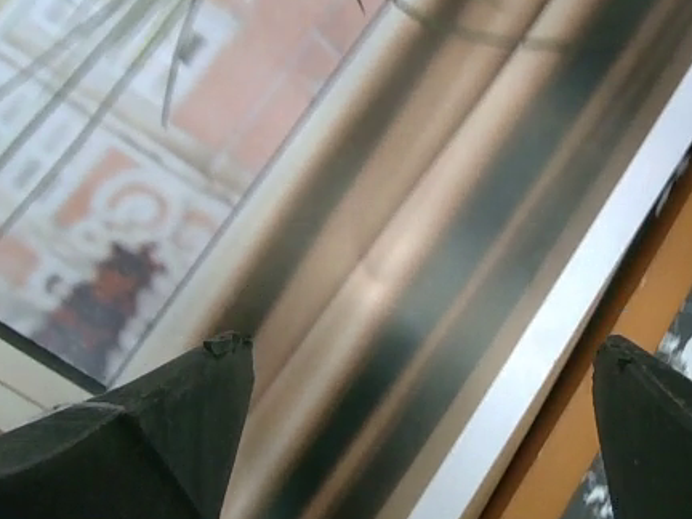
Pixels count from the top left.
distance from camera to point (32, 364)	25.0 cm
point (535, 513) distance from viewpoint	24.3 cm
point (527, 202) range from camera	26.7 cm
